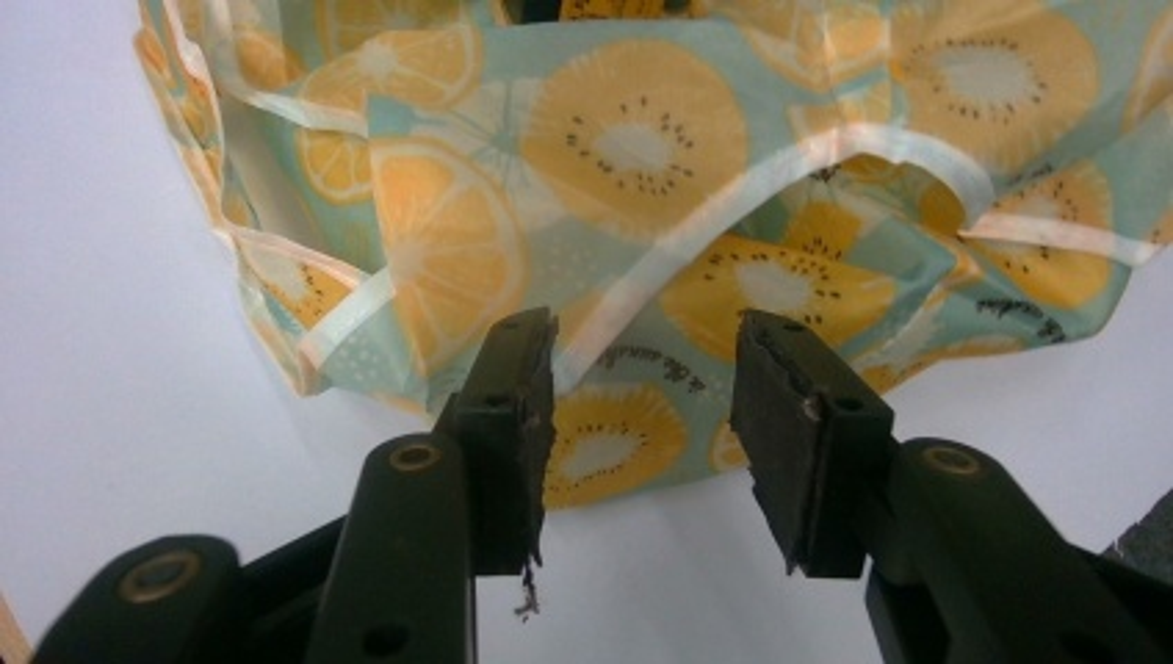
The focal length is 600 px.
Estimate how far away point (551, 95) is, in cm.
13.2
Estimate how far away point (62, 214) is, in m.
0.177
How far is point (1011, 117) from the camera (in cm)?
12.6
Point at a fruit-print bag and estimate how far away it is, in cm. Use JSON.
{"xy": [878, 170], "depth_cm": 13.4}
